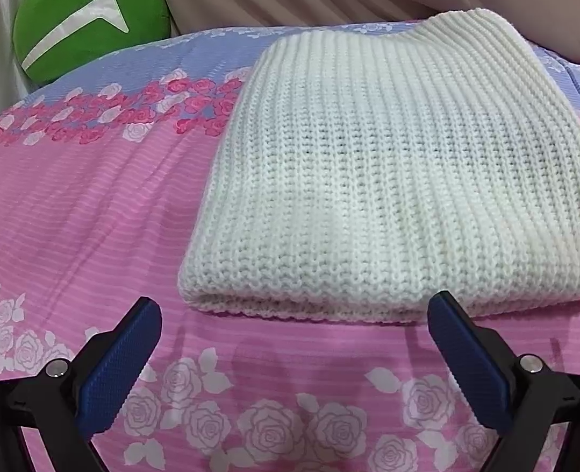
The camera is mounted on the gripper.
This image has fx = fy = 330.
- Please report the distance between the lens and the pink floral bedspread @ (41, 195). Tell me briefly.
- Somewhere near 0.231 metres.
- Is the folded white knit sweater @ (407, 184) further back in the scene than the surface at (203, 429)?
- Yep.
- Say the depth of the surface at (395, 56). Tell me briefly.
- Estimated at 0.188 metres.
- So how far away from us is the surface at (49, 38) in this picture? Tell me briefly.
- The depth is 0.437 metres.
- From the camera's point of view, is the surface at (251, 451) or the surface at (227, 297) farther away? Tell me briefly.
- The surface at (227, 297) lies farther out.
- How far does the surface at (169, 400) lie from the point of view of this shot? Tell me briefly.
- Roughly 0.127 metres.
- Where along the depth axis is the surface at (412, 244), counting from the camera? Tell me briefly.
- About 0.129 metres.
